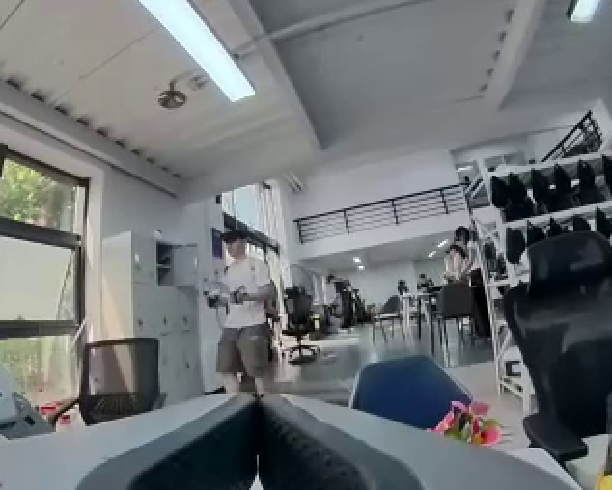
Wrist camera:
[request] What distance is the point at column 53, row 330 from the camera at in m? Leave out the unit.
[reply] 1.94
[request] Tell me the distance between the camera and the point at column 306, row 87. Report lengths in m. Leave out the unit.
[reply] 2.45
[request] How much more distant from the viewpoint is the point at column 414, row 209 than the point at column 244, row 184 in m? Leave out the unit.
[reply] 1.06
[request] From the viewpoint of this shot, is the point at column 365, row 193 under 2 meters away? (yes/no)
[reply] No.
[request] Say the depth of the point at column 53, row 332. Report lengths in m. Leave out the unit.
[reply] 1.93
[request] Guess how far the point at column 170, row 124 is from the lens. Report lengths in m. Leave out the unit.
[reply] 2.54
